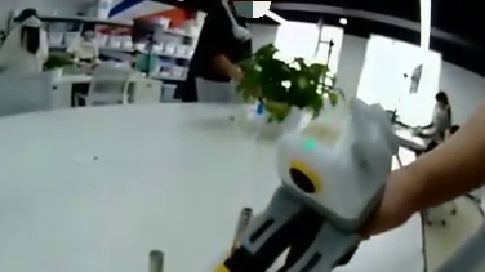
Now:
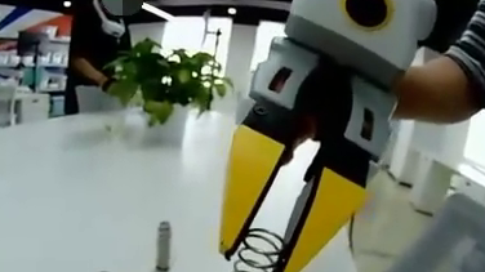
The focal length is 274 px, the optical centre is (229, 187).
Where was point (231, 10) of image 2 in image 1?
[342, 21]
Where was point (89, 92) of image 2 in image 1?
[209, 85]
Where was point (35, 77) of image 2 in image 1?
[149, 64]
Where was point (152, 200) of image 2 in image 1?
[271, 180]
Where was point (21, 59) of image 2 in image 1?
[134, 45]
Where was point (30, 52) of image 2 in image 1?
[143, 39]
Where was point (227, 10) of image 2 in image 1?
[339, 20]
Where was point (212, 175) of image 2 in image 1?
hidden
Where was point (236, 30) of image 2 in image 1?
[347, 41]
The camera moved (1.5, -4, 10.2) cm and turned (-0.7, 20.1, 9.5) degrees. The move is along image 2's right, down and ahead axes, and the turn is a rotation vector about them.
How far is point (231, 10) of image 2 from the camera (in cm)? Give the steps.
Same point in image 1: (342, 21)
Lens distortion: too large to triangulate
Depth by eye ≈ 453.4 cm
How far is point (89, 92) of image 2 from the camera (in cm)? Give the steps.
Same point in image 1: (209, 85)
Lens distortion: too large to triangulate
Depth by eye ≈ 121.1 cm
